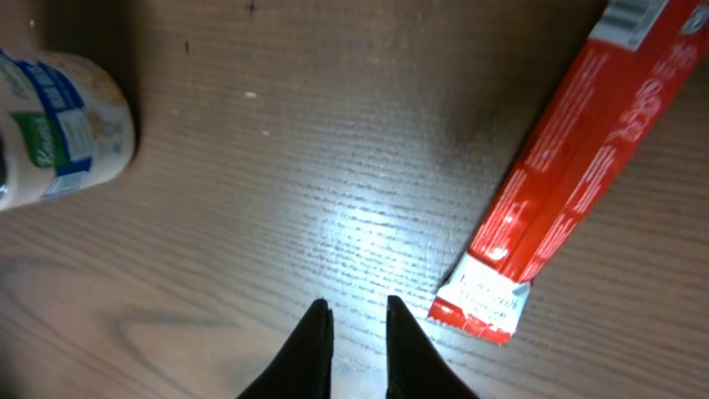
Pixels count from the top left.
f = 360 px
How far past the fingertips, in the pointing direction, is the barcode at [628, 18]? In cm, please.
4.6cm
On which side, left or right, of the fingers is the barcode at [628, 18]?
Right
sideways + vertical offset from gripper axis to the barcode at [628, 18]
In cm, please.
Right by 8.1cm, up by 7.6cm
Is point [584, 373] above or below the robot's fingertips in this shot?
Below
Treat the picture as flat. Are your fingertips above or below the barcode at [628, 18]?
Below
